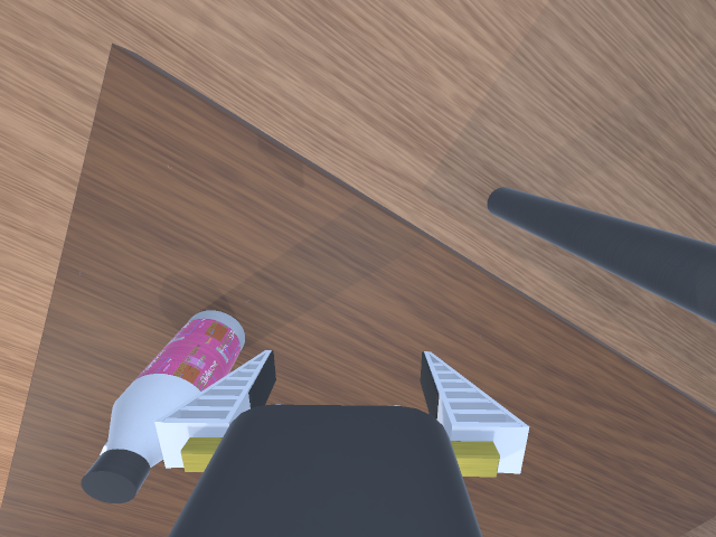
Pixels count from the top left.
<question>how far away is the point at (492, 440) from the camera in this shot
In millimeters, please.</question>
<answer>roughly 92 mm</answer>
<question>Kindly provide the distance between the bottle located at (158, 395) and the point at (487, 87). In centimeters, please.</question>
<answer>roughly 96.6 cm</answer>
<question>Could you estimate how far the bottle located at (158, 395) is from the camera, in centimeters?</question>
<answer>roughly 19.9 cm</answer>
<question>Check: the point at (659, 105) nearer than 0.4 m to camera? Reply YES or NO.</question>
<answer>NO</answer>
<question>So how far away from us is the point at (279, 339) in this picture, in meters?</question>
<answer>roughly 0.310 m</answer>
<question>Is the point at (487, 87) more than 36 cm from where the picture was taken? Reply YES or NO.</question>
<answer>YES</answer>
